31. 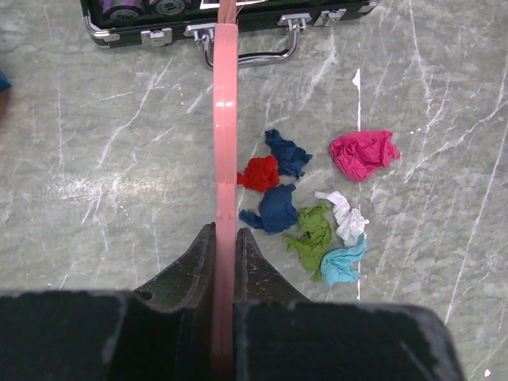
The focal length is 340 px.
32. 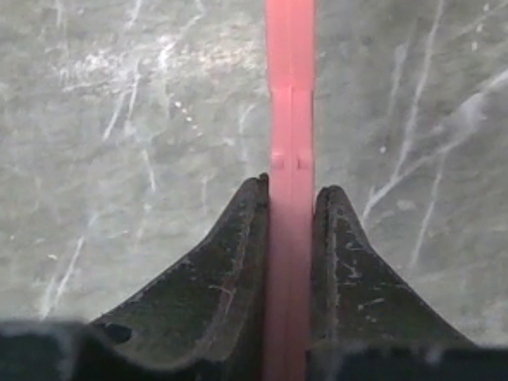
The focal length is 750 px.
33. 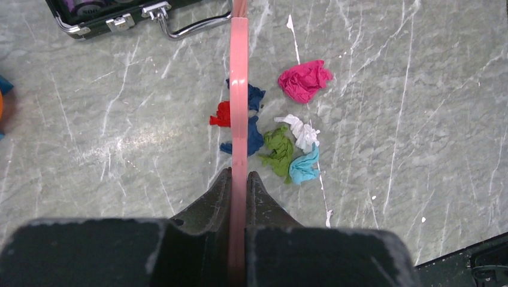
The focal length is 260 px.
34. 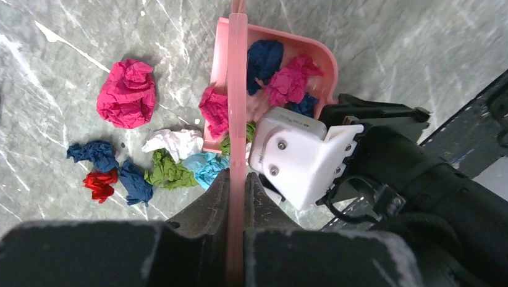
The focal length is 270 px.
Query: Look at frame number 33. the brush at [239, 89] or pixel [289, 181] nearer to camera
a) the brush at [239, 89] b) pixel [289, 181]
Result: a
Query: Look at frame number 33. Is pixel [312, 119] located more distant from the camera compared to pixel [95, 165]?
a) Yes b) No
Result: a
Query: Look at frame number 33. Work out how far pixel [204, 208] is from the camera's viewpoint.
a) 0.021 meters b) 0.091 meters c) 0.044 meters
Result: b
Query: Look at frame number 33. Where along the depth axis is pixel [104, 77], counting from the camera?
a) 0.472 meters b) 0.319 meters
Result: b
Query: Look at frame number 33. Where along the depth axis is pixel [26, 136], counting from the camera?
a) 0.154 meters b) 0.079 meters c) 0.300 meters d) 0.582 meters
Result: c
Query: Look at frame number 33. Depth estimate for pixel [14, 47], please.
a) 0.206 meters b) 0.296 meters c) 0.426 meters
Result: b
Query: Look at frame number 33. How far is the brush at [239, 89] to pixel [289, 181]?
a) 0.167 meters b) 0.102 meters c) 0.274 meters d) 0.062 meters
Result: c
